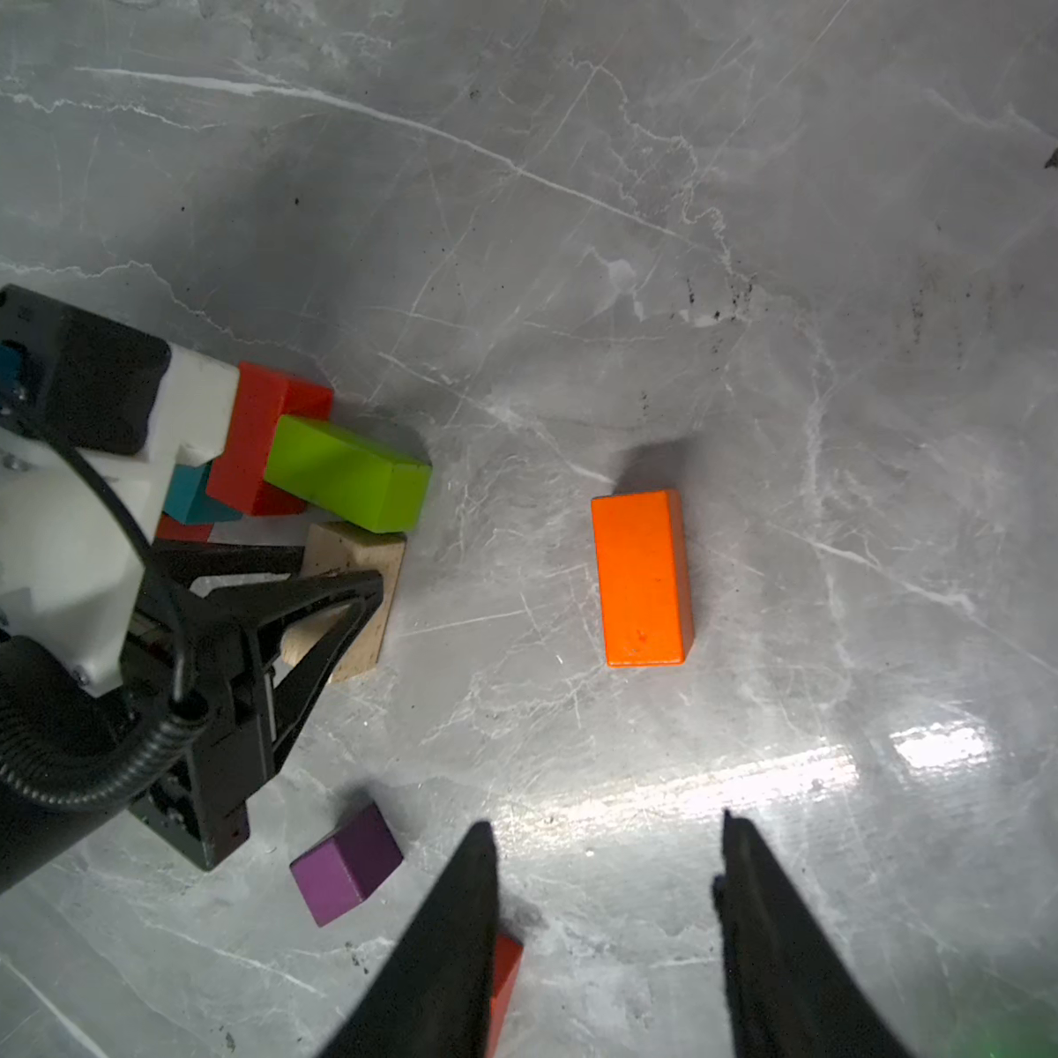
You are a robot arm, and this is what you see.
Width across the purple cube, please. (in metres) 0.030
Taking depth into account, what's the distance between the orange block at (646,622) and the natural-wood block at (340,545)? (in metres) 0.138
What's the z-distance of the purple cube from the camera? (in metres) 0.261
